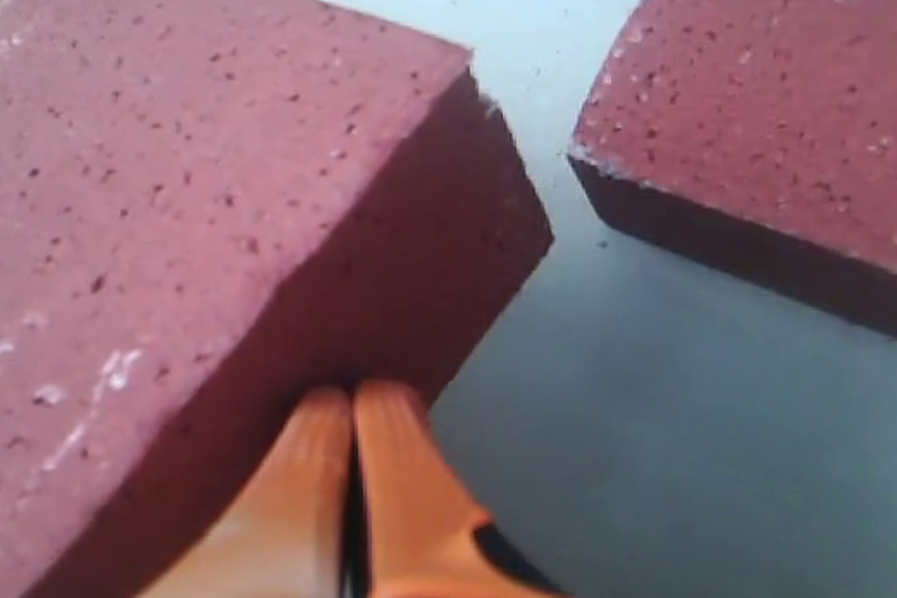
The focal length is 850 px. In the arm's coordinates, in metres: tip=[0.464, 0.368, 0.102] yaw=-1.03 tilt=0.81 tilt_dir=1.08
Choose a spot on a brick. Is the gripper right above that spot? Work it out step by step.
Brick: at (744, 137)
Where the gripper would land: (562, 474)
Gap right in the picture ≈ 0.053 m
Gap up in the picture ≈ 0.067 m
Picture right, in the arm's axes = (cos(yaw), sin(yaw)) = (cos(-1.03), sin(-1.03)) = (0.515, -0.857)
Picture up, in the arm's axes = (-sin(yaw), cos(yaw)) = (0.857, 0.515)
Move = gap right × picture right + gap up × picture up = 0.053 × (0.515, -0.857) + 0.067 × (0.857, 0.515) = (0.085, -0.011) m
Target = tip + move = (0.464, 0.368) + (0.085, -0.011) = (0.549, 0.357) m
Distance to move = √(0.085² + (-0.011)²) = 0.086 m
Lined up (within 0.02 m)? 0.086 ≥ 0.02, so no
